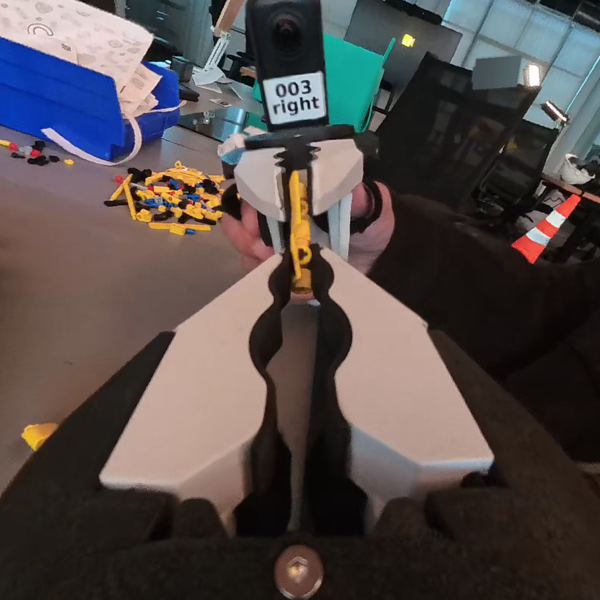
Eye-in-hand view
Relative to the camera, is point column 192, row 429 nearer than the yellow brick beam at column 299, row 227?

Yes

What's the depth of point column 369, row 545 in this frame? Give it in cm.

5.3 cm

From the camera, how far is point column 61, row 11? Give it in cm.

55.4 cm

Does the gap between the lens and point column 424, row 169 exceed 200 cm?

No

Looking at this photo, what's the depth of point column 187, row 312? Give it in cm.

31.4 cm

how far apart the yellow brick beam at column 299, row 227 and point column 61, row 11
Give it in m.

0.642 m

